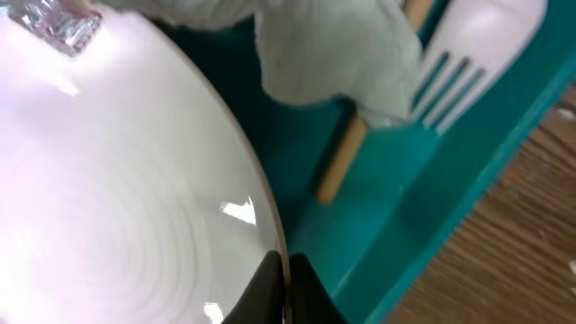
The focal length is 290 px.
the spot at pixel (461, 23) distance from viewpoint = 8.7 centimetres.
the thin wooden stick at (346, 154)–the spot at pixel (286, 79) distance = 3.5 centimetres.
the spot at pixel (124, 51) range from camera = 9.4 centimetres.
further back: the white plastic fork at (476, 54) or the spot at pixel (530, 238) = The spot at pixel (530, 238).
